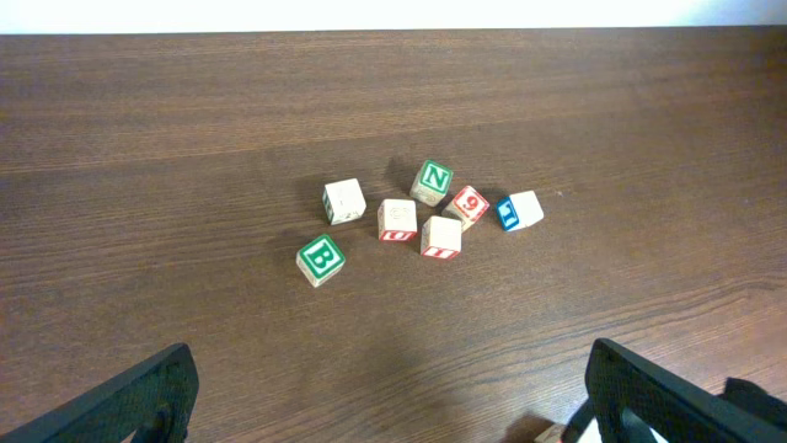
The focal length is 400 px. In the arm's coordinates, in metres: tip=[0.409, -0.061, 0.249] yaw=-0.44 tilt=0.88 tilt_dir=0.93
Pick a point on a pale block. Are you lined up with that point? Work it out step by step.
Pale block: pixel (342, 201)
Where the gripper would land if it went straight down: (318, 384)
Error right in the image: about 0.007 m
Error up in the image: about 0.151 m
Image right, in the arm's axes = (cos(yaw), sin(yaw)) = (cos(-0.44), sin(-0.44)) = (0.905, -0.426)
Image up, in the arm's axes = (-sin(yaw), cos(yaw)) = (0.426, 0.905)
Move = error right * image right + error up * image up = 0.007 * (0.905, -0.426) + 0.151 * (0.426, 0.905) = (0.071, 0.134) m
Goal = tip + move = (0.409, -0.061) + (0.071, 0.134) = (0.480, 0.073) m
Distance to move = sqrt(0.071^2 + 0.134^2) = 0.152 m
Lined up (within 0.02 m)? 0.152 >= 0.02, so no
